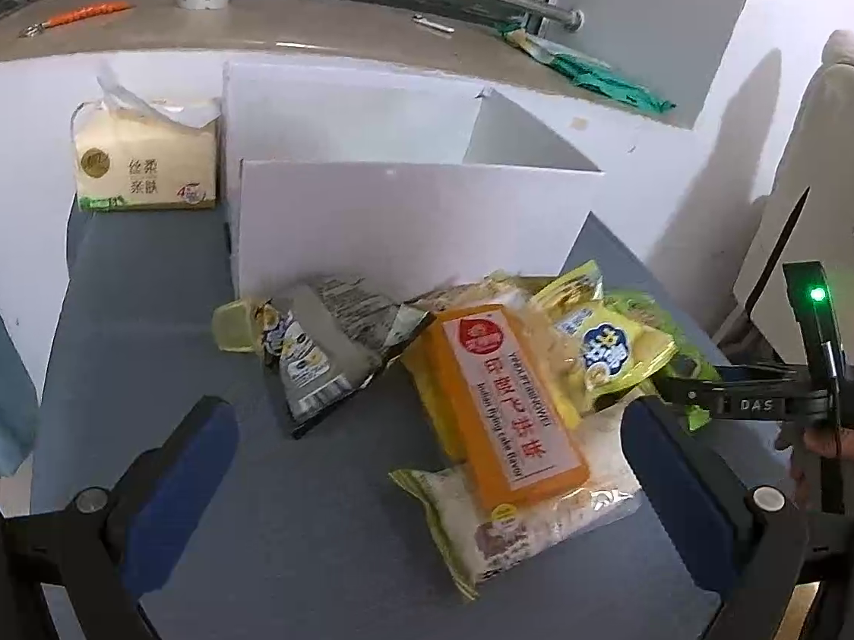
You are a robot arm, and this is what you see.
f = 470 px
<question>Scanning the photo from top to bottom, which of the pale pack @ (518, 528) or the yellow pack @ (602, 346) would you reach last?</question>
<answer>the pale pack</answer>
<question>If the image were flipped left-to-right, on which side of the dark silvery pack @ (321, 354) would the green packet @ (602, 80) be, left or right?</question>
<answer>left</answer>
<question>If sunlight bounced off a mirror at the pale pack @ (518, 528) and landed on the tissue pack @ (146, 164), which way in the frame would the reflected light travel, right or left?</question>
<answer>left</answer>
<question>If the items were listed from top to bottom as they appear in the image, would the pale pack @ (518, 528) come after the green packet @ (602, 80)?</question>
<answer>yes</answer>
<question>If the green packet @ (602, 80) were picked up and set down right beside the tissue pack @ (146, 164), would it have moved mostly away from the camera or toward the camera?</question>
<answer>toward the camera</answer>
